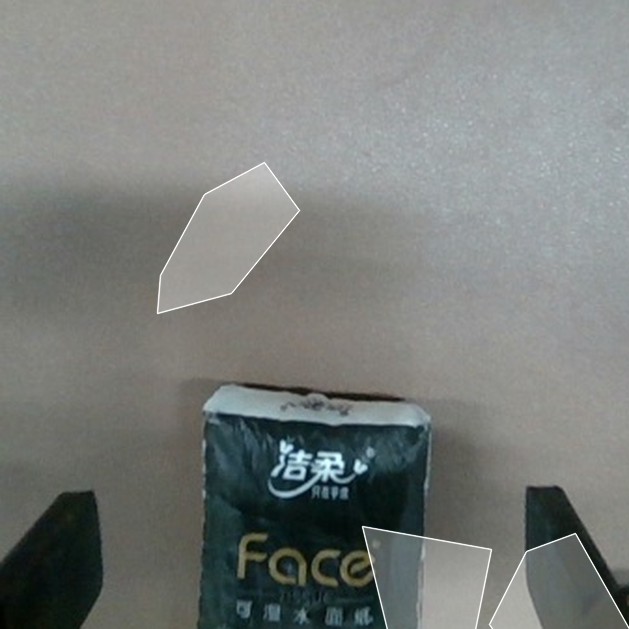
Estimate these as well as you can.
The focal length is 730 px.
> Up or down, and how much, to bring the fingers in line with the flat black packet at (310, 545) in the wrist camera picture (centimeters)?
0.9 centimeters down
